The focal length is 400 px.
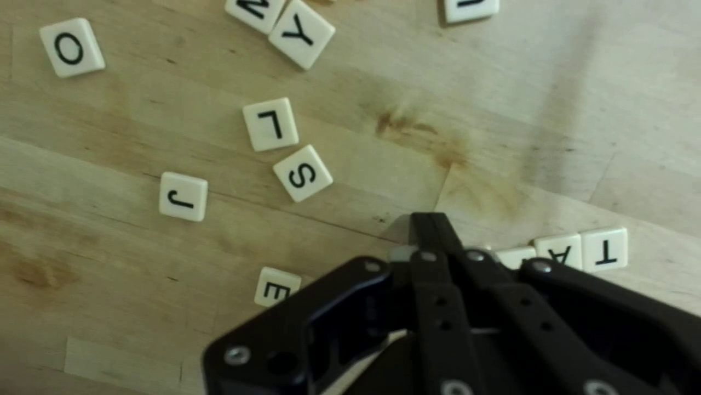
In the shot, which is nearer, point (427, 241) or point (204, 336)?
point (427, 241)

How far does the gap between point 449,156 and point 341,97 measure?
0.050 m

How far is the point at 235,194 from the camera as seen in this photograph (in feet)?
0.574

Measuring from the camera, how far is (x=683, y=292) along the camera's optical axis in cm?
18.2

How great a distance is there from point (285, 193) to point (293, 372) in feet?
0.319

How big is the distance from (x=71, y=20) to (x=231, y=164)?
0.257ft

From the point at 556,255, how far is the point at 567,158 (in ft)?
0.139

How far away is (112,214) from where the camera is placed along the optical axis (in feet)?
0.592

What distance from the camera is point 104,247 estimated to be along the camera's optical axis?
0.186m

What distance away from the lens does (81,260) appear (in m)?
0.188

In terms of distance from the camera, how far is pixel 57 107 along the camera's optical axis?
166mm

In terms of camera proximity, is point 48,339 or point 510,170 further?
point 48,339

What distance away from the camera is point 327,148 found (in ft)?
0.548

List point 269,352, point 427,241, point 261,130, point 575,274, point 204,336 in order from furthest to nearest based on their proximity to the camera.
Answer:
point 204,336
point 261,130
point 427,241
point 575,274
point 269,352

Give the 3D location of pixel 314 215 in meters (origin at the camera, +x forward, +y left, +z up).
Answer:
(0.177, 0.017, -0.007)

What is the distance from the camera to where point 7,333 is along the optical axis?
20.3cm

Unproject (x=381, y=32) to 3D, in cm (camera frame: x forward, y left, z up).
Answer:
(15.2, -1.1, 6.3)
